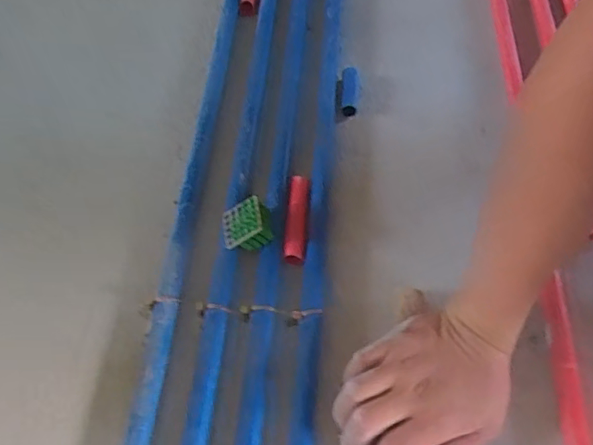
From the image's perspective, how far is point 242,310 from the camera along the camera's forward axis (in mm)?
470

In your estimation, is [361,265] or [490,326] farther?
[361,265]

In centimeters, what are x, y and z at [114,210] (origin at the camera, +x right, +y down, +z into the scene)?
(-19.1, -1.2, 55.1)

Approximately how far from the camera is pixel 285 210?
0.53 meters

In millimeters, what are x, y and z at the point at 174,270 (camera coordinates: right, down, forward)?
(-113, 44, 486)

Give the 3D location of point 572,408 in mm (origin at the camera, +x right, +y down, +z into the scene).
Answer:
(226, 152, 429)

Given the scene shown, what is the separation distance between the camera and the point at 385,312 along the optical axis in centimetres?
48.8

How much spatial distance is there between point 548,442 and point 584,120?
272 millimetres

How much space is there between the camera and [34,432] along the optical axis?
42.7cm

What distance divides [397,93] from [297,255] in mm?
270

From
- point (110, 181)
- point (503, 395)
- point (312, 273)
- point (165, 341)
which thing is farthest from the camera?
point (110, 181)

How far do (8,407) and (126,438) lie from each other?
110mm

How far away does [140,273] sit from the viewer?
0.49 m

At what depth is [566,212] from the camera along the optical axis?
1.154ft

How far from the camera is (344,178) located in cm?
57.4

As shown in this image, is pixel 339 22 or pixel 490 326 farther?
pixel 339 22

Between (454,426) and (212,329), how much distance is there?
21.5 centimetres

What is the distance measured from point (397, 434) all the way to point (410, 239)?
0.23 meters

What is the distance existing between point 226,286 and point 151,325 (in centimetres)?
7.6

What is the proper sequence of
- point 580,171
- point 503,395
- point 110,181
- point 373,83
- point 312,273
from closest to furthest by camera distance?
point 580,171 < point 503,395 < point 312,273 < point 110,181 < point 373,83

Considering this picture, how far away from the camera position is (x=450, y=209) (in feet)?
1.88

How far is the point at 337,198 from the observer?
0.56 meters

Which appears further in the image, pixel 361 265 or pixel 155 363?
pixel 361 265
